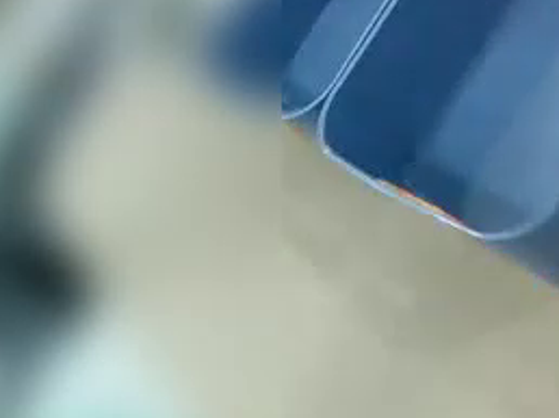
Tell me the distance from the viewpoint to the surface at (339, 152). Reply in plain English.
Relative to the camera, the surface at (339, 152) sits at a depth of 50.9cm.
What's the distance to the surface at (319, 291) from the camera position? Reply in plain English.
The z-distance from the camera to the surface at (319, 291) is 58.7cm.
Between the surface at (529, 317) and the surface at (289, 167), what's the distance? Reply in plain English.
Taking depth into account, the surface at (529, 317) and the surface at (289, 167) are 28.5cm apart.
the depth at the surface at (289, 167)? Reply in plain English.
The surface at (289, 167) appears at a camera distance of 67.7cm.
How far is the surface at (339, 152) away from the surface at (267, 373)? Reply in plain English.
The direct distance between the surface at (339, 152) and the surface at (267, 373) works out to 18.7cm.
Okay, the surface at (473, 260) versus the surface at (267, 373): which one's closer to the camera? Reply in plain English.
Weighing the surface at (473, 260) against the surface at (267, 373) for camera distance, the nearer is the surface at (473, 260).
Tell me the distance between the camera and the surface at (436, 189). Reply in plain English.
The surface at (436, 189) sits 53.7cm from the camera.
